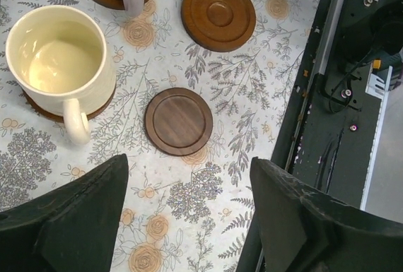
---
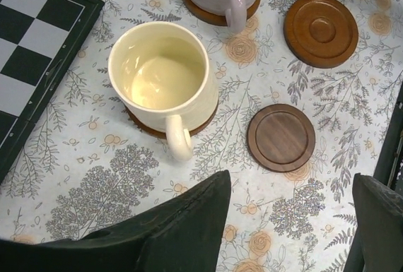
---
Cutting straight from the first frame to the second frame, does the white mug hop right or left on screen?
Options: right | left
right
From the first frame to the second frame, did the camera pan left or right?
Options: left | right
left
